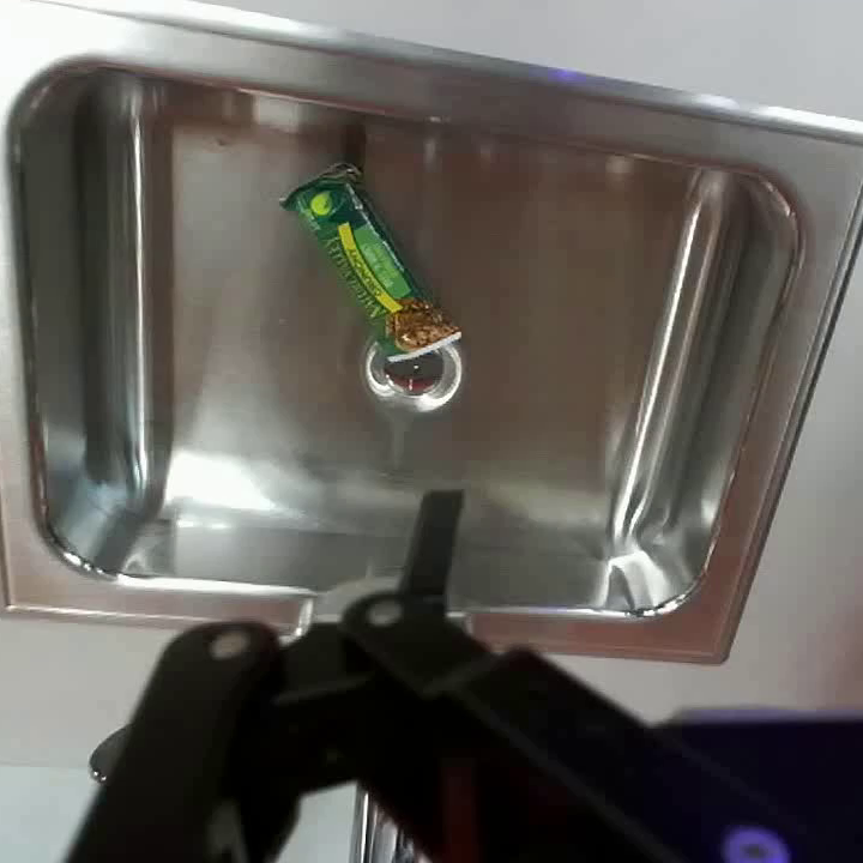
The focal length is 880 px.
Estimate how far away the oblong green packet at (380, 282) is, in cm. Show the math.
True span ≈ 13.1 cm
Edge pixels: (314, 177), (425, 353)
Span in pixels = √((425 − 314)² + (353 − 177)²) = 208 px
Depth = focal length × true span ÷ span in pixels = 880 × 13.1 ÷ 208 = 55.4 cm
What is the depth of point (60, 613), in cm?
55.2
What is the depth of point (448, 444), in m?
0.644
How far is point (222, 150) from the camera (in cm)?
54.1
